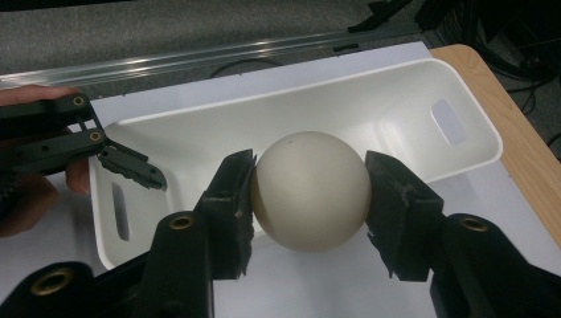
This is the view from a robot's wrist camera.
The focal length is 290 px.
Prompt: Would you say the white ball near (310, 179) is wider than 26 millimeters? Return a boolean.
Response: true

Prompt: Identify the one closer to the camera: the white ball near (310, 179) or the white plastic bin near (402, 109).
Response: the white ball

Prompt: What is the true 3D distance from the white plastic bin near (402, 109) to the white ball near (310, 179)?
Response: approx. 10 inches

